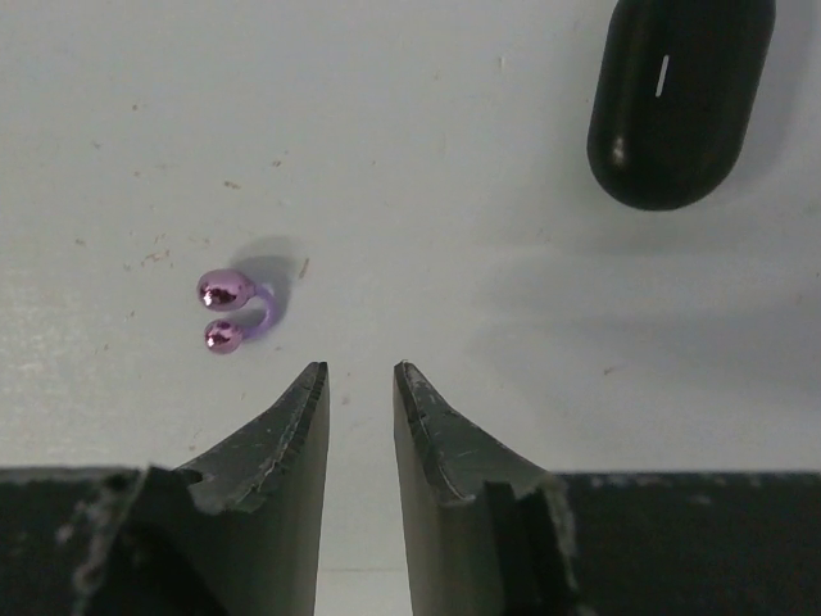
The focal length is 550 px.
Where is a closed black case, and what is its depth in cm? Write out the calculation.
Pixel: (680, 96)
Endpoints: (598, 82), (750, 113)
Size in the image = sqrt((750 - 598)**2 + (113 - 82)**2) = 155 px
Physical size ~ 3.9 cm
Distance = focal length * physical size / size in the image = 550 * 3.9 / 155 = 13.8 cm
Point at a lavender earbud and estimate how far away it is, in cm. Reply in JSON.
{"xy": [225, 285], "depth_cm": 18.5}
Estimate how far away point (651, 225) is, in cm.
17.1
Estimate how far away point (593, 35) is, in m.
0.161
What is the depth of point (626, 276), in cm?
17.5
